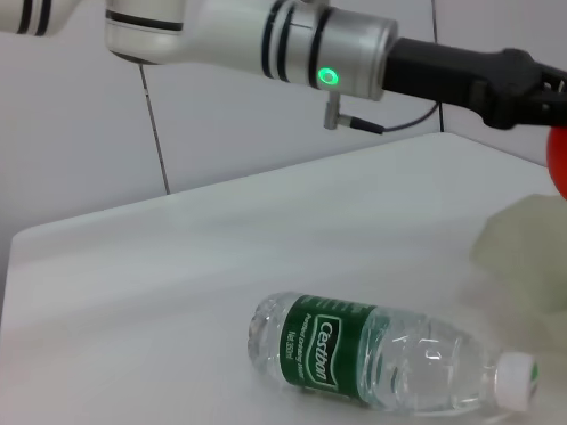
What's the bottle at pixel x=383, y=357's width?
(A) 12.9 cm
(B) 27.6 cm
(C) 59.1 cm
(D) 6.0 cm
D
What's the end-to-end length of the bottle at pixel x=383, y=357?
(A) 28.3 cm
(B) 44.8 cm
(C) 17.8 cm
C
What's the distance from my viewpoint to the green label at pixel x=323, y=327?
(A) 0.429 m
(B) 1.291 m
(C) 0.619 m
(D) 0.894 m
A
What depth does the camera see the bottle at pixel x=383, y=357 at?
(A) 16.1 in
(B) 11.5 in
A
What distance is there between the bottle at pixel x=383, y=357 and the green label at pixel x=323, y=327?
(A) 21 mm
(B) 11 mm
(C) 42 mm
C
